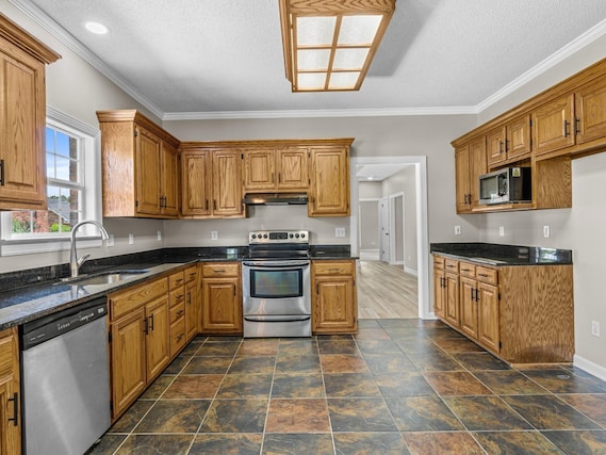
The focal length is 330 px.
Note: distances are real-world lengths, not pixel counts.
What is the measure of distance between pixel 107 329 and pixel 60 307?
0.45 metres

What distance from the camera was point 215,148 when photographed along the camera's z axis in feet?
13.3

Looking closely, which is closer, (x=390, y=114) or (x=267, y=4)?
(x=267, y=4)

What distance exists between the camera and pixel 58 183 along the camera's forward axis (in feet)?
8.43

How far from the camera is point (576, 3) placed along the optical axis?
241 centimetres

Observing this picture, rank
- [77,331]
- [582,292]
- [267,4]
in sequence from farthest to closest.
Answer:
[582,292], [267,4], [77,331]

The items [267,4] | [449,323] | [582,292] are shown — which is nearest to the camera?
[267,4]

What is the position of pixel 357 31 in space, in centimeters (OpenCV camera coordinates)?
(37, -136, 232)

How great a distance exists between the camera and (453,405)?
2.36 meters

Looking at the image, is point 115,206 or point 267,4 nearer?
point 267,4

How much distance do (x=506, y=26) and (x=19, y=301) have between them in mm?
3725

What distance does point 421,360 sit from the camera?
10.3 ft

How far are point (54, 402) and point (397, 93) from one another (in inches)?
160

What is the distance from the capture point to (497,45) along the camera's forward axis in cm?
291

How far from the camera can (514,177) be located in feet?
10.2

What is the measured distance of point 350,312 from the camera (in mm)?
3824

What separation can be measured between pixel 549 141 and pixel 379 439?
105 inches

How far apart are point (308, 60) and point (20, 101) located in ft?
6.41

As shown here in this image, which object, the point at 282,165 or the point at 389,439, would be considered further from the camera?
the point at 282,165

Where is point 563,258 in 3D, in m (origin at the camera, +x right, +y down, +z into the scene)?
(2.33, 0.28, 3.07)

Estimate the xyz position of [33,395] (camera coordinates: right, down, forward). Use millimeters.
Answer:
(-1197, 747, 1429)

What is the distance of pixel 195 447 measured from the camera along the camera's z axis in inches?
75.3

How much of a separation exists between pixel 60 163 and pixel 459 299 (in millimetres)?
4071
